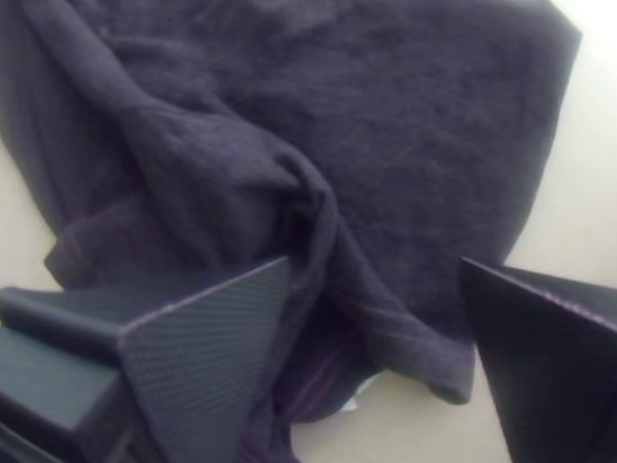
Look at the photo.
1. Which is more close to camera, the surface at x=507, y=165 or the surface at x=237, y=232?
surface at x=237, y=232
2. Depth of the surface at x=283, y=166 from the viewer (cm)? Just the number.
13.0
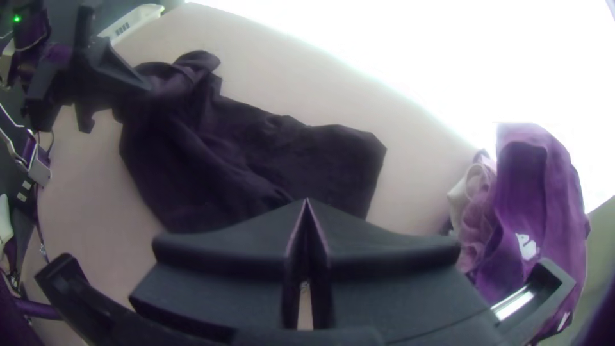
3. Which is more close to camera, the surface at x=382, y=119 or the surface at x=471, y=270?
surface at x=471, y=270
4. Depth of the surface at x=386, y=127 from the viewer (cm)? Just the number.
33.7
